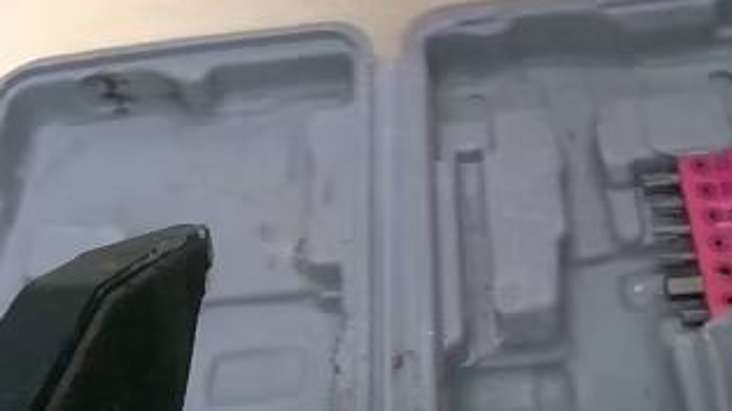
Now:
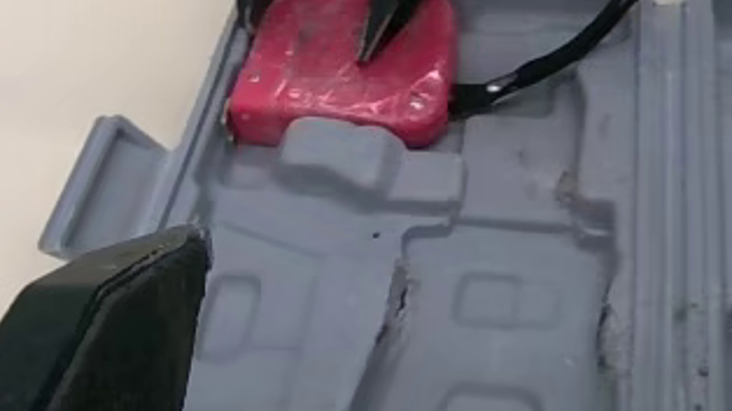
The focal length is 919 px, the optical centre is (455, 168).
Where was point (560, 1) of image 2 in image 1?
[292, 74]
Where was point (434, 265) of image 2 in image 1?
hidden
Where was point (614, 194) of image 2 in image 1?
[340, 255]
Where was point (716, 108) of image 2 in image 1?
[430, 156]
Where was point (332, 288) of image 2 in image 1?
hidden
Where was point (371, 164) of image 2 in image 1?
hidden
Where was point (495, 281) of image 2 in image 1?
[243, 358]
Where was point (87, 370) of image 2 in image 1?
on the gripper
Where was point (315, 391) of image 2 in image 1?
out of view
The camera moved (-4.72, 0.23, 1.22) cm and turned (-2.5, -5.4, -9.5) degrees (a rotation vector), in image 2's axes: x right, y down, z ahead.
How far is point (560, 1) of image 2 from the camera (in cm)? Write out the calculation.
Match in image 1: (292, 74)
Lens distortion: small
Without the rotation = (292, 74) rotated by (2.5, 5.4, 9.5) degrees = (400, 16)
Parallax in x = 400 − 560 = -160 px
Pixels from centre = 400 − 455 = -55 px
Depth = (focal length × move right − pixels from centre × move ahead) / parallax = (919 × (-4.72) − (-55) × 1.22) / (-160) = (-4337.68 − (-67.1)) / (-160) = -4270.58 / (-160) = 26.7 cm
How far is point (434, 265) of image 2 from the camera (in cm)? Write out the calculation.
Match in image 1: hidden, so can't triangulate
Estimated depth ≈ 22.7 cm
